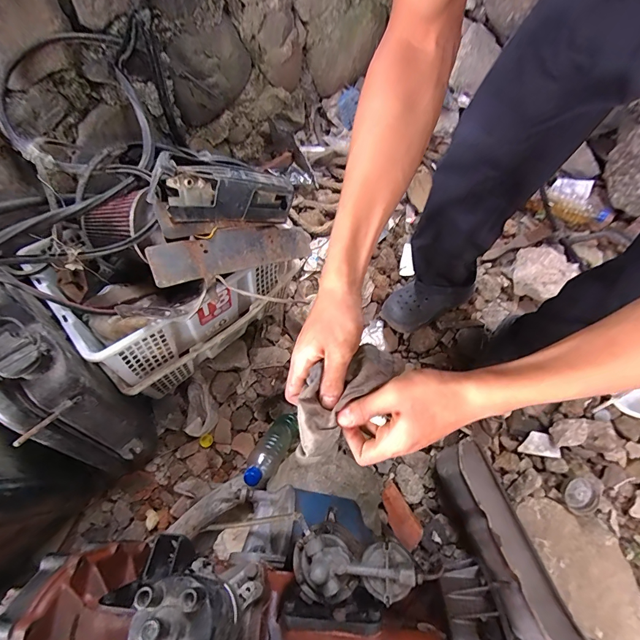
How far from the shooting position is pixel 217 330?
2.659 ft

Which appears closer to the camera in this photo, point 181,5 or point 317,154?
point 181,5

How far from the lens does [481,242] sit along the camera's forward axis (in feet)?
2.45

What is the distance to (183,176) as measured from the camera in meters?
0.61

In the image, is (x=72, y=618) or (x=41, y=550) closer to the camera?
(x=72, y=618)

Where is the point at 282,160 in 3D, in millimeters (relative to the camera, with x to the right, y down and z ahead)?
(-121, -509, 1134)

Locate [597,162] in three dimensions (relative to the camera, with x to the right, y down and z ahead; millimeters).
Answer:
(815, -464, 1040)

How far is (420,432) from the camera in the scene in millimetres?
301

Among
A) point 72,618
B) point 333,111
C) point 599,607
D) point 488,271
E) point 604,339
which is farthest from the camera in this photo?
point 333,111

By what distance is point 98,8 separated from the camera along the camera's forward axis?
0.65 m

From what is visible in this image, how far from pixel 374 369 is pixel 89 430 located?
54.7 cm

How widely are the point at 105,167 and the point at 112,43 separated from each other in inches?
10.24

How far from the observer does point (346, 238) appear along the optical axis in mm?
338

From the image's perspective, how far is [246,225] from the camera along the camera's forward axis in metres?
0.71

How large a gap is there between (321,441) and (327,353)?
7.7 centimetres

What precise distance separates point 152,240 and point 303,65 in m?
0.79

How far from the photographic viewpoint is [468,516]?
0.72 meters

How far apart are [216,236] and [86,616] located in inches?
22.38

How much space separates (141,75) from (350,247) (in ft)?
2.45

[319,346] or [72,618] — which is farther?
[72,618]

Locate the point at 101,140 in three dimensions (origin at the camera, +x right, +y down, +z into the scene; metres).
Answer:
(-0.483, -0.396, 0.783)

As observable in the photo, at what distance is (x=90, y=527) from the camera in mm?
813

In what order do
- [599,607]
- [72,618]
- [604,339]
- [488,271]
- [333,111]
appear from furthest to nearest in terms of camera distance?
1. [333,111]
2. [488,271]
3. [599,607]
4. [72,618]
5. [604,339]
